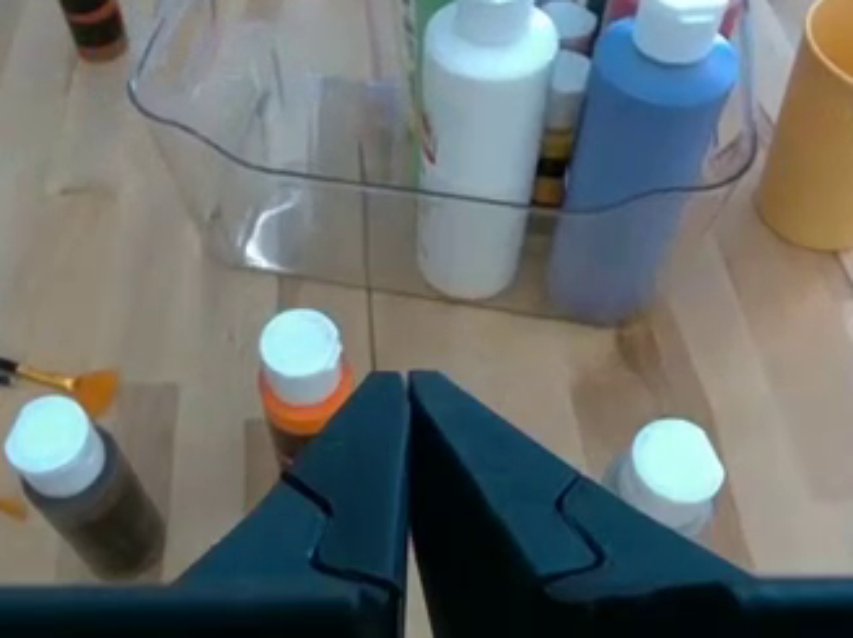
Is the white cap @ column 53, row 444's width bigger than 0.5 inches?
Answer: yes
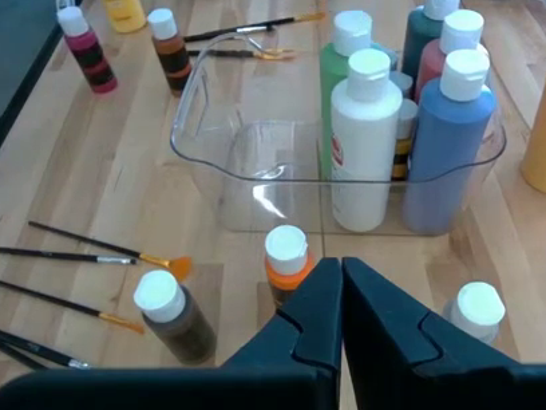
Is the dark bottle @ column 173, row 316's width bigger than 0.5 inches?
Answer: yes
